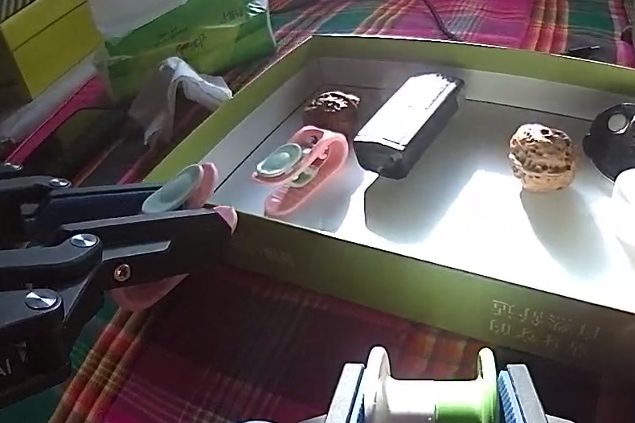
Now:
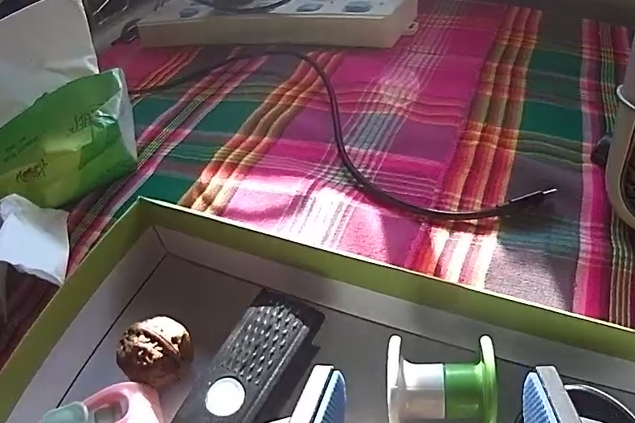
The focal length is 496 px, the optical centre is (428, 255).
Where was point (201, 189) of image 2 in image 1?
hidden
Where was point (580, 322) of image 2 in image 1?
[625, 71]
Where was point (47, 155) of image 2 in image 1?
[207, 31]
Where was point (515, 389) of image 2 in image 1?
[590, 131]
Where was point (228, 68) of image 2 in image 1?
out of view
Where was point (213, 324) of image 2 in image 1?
[370, 112]
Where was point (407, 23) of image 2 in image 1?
out of view
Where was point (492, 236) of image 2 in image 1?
hidden
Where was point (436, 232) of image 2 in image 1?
hidden
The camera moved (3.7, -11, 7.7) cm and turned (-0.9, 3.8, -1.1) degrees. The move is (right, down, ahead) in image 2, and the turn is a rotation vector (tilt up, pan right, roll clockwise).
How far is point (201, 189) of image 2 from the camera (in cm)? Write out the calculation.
In image 1: hidden, so can't triangulate
Depth ≈ 23.4 cm
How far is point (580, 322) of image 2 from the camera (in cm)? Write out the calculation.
In image 1: (625, 71)
Lens distortion: too large to triangulate
Depth ≈ 14.1 cm
